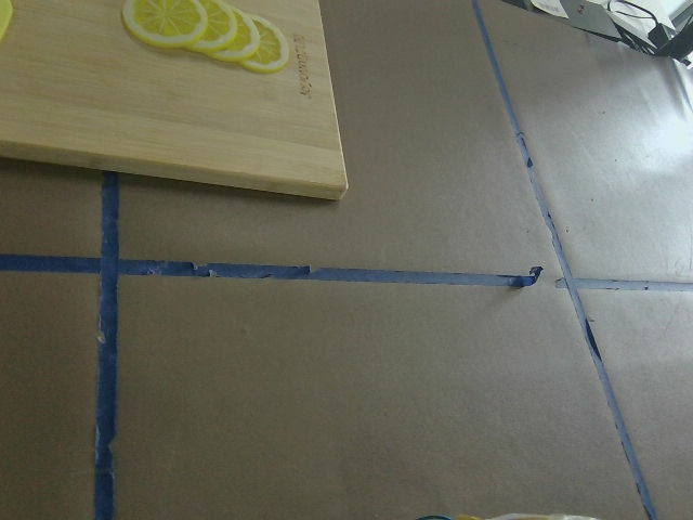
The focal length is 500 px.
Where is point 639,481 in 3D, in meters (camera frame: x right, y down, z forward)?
(0.242, 0.181, 0.414)

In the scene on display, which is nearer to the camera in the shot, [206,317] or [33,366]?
[33,366]

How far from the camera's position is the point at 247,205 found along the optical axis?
14.39 inches

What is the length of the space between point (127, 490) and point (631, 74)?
82.6cm

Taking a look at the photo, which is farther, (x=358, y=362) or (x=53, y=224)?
(x=358, y=362)

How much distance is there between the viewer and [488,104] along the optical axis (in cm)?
55.1

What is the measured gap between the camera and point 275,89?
0.402m

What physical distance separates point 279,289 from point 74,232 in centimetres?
13.2

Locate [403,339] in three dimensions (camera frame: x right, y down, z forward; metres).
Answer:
(0.042, 0.057, 0.375)

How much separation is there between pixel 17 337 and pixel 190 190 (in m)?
0.139

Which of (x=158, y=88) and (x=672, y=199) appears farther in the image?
(x=672, y=199)

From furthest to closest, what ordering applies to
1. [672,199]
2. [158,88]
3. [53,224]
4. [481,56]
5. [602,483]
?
1. [672,199]
2. [481,56]
3. [602,483]
4. [158,88]
5. [53,224]

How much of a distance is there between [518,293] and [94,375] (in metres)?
0.338

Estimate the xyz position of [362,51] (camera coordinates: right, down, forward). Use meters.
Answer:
(0.015, -0.208, 0.496)

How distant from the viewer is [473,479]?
351 millimetres

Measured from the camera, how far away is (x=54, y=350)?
0.275 m

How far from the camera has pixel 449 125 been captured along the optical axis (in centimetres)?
50.5

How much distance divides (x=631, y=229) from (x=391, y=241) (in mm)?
327

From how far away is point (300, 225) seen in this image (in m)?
0.378

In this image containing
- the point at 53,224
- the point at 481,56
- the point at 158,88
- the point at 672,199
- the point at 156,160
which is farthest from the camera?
the point at 672,199

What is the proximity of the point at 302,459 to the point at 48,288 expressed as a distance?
0.179m

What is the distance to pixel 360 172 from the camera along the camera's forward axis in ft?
1.399

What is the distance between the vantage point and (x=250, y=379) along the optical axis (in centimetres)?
31.4
